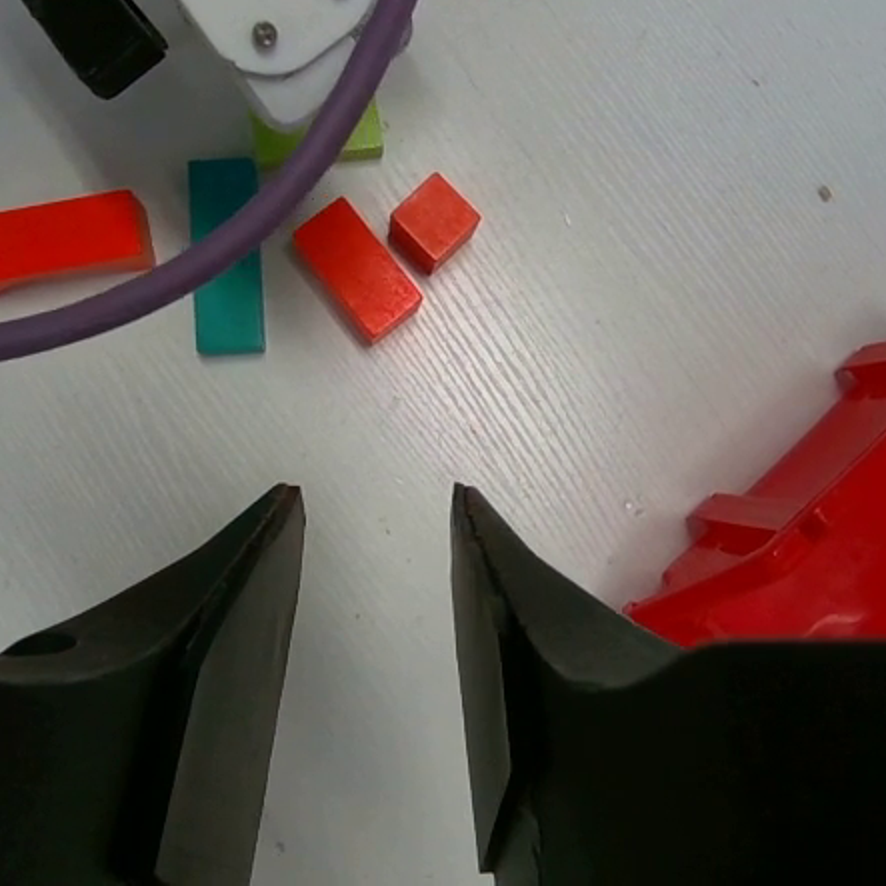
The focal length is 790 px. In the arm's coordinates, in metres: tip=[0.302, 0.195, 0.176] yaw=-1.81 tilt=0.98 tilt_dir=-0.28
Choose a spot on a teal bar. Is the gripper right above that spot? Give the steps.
Teal bar: at (223, 185)
Spot straight below the gripper: (367, 496)
Gap right in the picture ≈ -0.057 m
Gap up in the picture ≈ 0.120 m
Picture right, in the arm's axes = (cos(yaw), sin(yaw)) = (cos(-1.81), sin(-1.81)) = (-0.237, -0.972)
Picture up, in the arm's axes = (-sin(yaw), cos(yaw)) = (0.972, -0.237)
Move = gap right × picture right + gap up × picture up = -0.057 × (-0.237, -0.972) + 0.120 × (0.972, -0.237) = (0.130, 0.027) m
New position = tip + move = (0.302, 0.195) + (0.130, 0.027) = (0.432, 0.222) m
Distance to move = √(0.130² + 0.027²) = 0.133 m
Lined up (within 0.02 m)? 0.133 ≥ 0.02, so no
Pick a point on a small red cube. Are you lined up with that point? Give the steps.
Small red cube: at (433, 225)
Spot straight below the gripper: (367, 496)
Gap right in the picture ≈ 0.024 m
Gap up in the picture ≈ 0.101 m
Picture right, in the arm's axes = (cos(yaw), sin(yaw)) = (cos(-1.81), sin(-1.81)) = (-0.237, -0.972)
Picture up, in the arm's axes = (-sin(yaw), cos(yaw)) = (0.972, -0.237)
Move = gap right × picture right + gap up × picture up = 0.024 × (-0.237, -0.972) + 0.101 × (0.972, -0.237) = (0.092, -0.047) m
New position = tip + move = (0.302, 0.195) + (0.092, -0.047) = (0.394, 0.148) m
Distance to move = √(0.092² + (-0.047)²) = 0.103 m
Lined up (within 0.02 m)? 0.103 ≥ 0.02, so no
